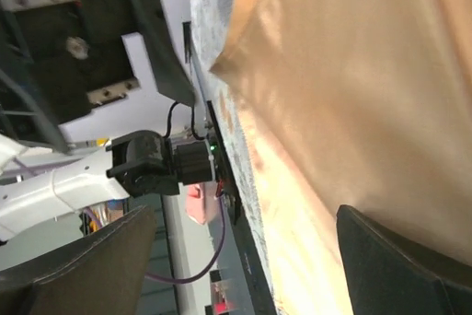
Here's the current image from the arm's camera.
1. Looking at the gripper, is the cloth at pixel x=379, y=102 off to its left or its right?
right
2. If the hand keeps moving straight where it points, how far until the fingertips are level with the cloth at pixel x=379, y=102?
2.0 centimetres
